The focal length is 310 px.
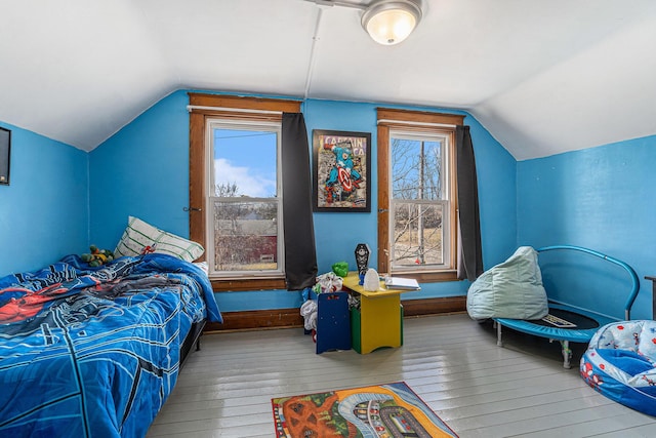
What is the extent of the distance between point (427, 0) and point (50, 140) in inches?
119

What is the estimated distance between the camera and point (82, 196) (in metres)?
2.92

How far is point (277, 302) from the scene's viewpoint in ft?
11.1

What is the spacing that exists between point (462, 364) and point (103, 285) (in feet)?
9.19

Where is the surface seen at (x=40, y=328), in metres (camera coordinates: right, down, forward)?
(-1.29, 0.49, 1.39)

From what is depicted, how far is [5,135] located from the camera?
81.2 inches

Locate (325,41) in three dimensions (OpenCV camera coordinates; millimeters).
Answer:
(-20, -1391, 2424)

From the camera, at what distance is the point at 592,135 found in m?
3.10

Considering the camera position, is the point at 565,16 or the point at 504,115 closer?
the point at 565,16

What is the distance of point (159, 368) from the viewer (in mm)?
1505

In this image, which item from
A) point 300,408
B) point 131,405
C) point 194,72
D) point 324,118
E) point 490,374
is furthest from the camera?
point 324,118

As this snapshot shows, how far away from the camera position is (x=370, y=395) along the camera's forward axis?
2094 mm

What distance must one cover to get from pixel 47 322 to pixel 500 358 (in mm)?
3145

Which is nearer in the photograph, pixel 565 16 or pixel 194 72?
pixel 565 16

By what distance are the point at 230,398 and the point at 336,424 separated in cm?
76

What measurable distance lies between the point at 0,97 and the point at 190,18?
49.5 inches

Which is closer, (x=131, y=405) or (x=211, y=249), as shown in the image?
(x=131, y=405)

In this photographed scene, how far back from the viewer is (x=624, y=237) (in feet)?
9.63

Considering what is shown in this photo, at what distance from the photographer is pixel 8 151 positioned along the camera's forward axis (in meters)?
2.09

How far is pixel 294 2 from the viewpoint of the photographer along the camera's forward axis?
2.01 metres

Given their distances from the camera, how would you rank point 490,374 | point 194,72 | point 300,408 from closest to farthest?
point 300,408
point 490,374
point 194,72

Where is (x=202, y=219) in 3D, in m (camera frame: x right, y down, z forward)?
(-1.31, 0.00, 3.22)

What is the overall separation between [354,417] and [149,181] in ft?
9.22
